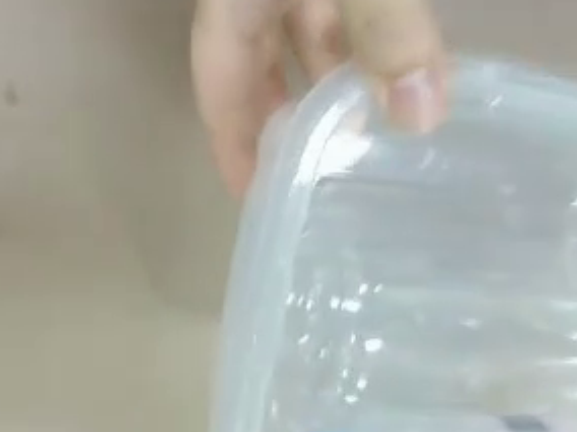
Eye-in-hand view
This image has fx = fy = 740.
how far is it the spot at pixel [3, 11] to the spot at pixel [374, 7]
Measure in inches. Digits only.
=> 7.7
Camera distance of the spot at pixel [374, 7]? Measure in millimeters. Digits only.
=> 188
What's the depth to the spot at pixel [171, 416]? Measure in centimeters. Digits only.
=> 36.6
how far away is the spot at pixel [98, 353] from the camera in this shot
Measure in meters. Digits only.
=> 0.349
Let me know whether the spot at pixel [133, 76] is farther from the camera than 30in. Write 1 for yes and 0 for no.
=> 0
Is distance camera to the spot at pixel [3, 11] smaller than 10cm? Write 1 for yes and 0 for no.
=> 0
